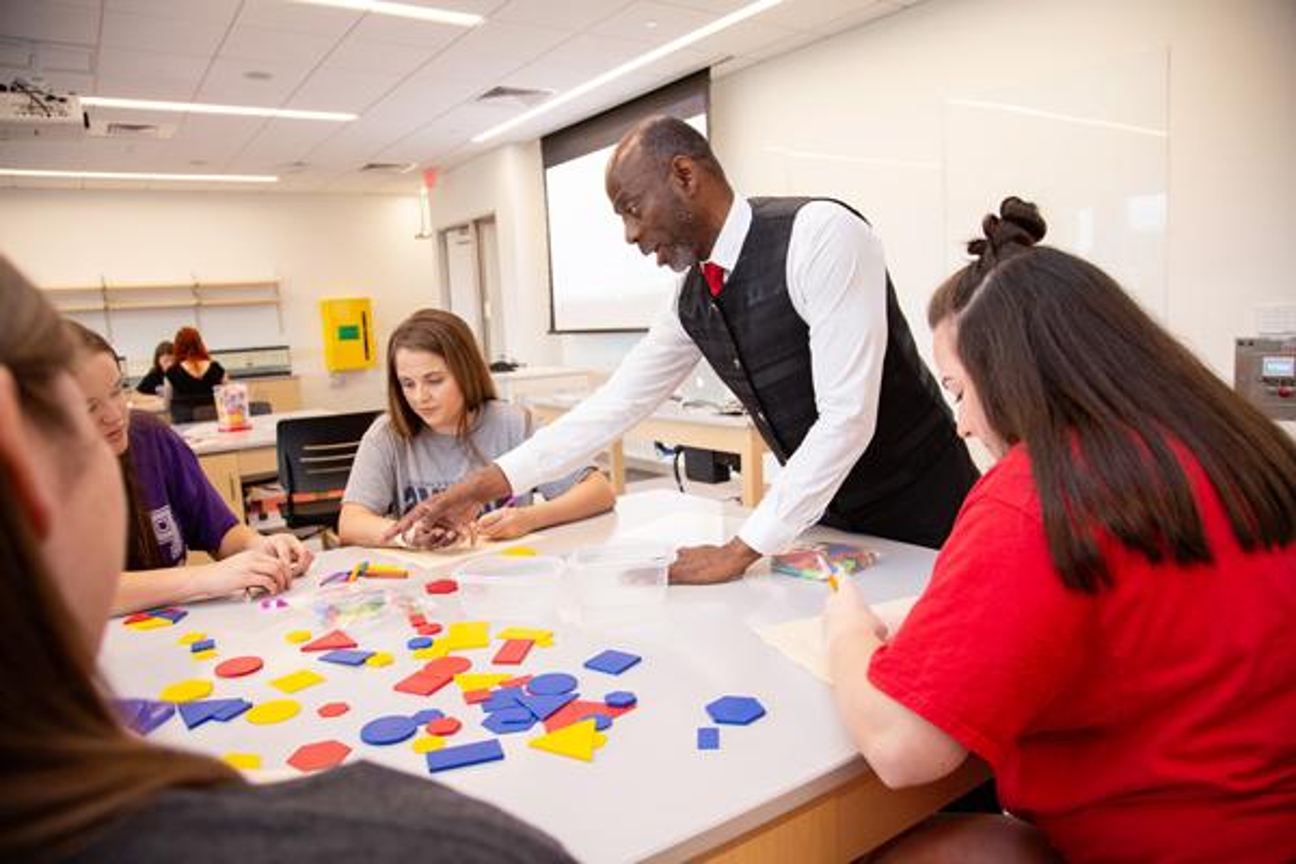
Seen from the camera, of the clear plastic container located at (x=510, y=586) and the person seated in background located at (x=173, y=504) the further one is the person seated in background.
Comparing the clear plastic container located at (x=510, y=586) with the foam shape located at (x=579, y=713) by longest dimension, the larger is the clear plastic container.
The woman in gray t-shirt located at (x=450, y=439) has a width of 1.4 feet.
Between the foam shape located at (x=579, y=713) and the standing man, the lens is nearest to the foam shape.
